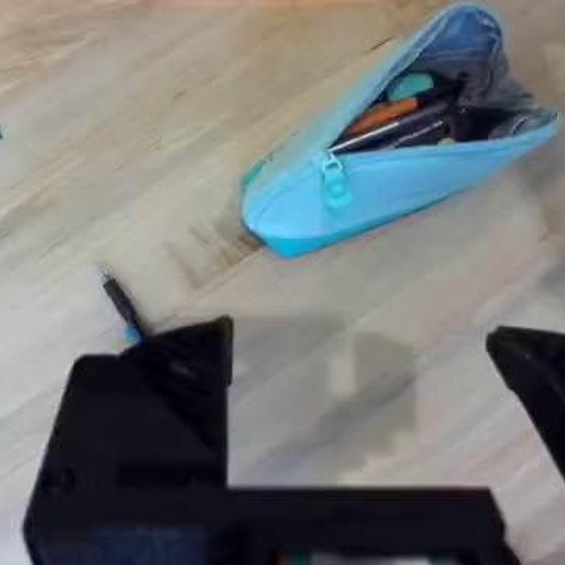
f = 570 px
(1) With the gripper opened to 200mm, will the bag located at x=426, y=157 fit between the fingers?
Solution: yes
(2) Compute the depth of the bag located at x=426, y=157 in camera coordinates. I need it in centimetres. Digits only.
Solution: 37.8
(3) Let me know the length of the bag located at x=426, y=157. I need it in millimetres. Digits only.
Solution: 231
